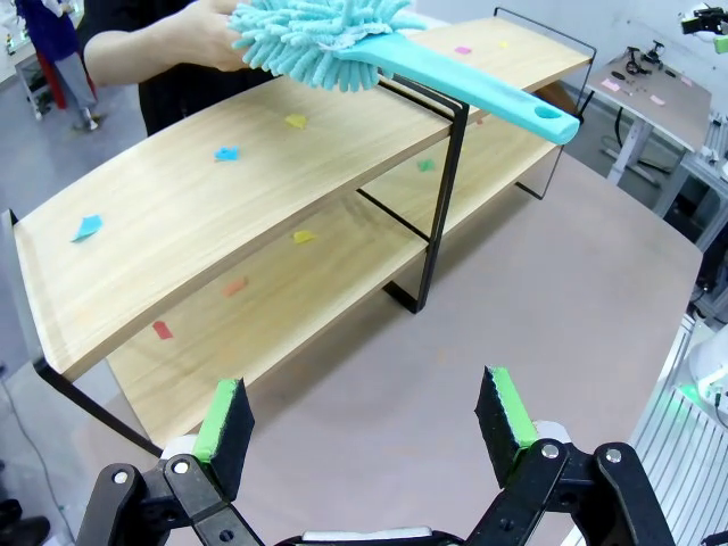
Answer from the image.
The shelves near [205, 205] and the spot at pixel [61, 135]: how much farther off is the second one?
2173 mm.

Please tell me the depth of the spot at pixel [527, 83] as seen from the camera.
445 mm.

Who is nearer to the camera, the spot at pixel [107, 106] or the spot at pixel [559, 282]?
The spot at pixel [559, 282].

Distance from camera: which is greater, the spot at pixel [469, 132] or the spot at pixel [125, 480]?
The spot at pixel [469, 132].

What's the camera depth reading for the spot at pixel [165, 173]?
319 mm.

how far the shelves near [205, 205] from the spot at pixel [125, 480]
249 mm.

